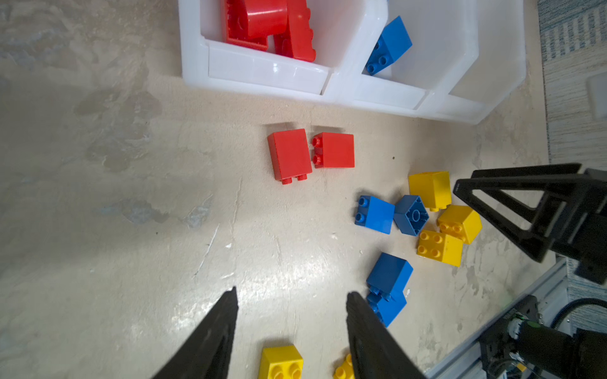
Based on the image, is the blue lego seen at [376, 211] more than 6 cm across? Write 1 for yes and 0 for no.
0
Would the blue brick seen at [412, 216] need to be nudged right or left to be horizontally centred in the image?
left
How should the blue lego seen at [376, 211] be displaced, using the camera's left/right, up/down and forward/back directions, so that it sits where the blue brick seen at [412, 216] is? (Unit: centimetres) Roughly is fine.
right: 5, down: 1 and forward: 2
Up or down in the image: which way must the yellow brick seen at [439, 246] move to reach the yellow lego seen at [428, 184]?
up
